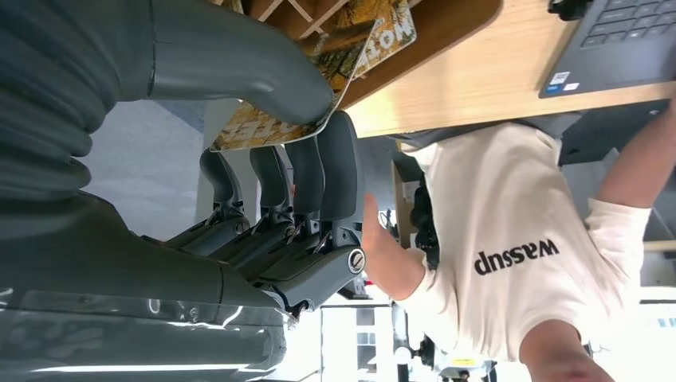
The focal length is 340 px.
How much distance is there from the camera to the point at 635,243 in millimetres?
707

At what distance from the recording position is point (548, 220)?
0.732 m

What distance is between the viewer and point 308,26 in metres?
0.221

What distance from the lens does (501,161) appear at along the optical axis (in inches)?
30.77

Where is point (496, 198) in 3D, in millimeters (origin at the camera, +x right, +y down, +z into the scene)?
(357, 7, 767)

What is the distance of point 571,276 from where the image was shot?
0.689 m

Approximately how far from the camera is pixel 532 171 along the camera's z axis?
30.32 inches

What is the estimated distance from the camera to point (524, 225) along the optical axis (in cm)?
73.8

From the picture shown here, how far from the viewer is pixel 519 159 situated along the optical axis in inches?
30.76

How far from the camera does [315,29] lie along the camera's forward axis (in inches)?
8.78
